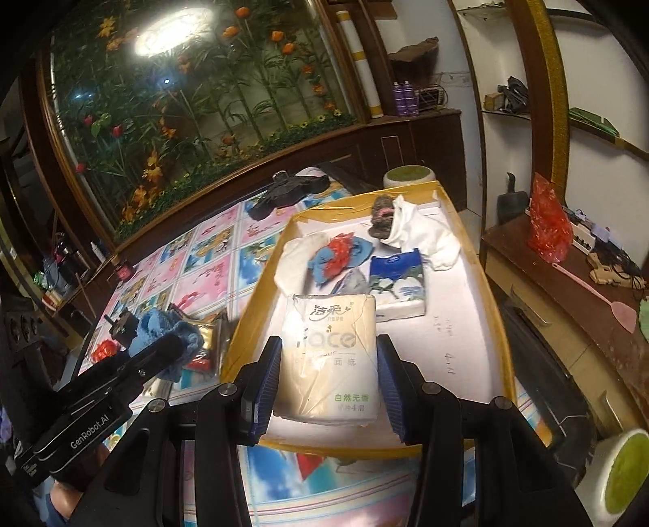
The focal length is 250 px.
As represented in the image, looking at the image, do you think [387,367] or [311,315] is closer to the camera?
[387,367]

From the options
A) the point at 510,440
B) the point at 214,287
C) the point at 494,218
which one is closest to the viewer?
the point at 510,440

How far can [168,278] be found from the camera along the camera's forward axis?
504 mm

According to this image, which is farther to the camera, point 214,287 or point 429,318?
point 214,287

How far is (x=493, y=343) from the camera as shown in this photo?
0.576 feet

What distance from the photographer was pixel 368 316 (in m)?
0.120

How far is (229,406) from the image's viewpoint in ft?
0.226

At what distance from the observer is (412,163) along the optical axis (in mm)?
1326

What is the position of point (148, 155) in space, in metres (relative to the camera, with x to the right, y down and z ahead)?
(-1.023, -0.691, 1.069)

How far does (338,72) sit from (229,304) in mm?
1411

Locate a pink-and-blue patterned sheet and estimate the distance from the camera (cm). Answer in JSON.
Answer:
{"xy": [211, 260], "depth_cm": 48.9}

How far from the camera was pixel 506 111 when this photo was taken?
27.67 inches

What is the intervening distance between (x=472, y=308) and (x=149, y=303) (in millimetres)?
572

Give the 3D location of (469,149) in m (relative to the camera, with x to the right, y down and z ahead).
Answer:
(0.840, -0.775, 1.250)

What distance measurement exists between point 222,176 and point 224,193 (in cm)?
10.3

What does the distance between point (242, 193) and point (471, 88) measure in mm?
1397

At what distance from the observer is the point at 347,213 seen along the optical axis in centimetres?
39.3

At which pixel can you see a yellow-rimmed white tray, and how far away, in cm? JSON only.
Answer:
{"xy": [467, 324], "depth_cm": 20.6}

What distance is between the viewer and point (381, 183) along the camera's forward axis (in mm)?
1463
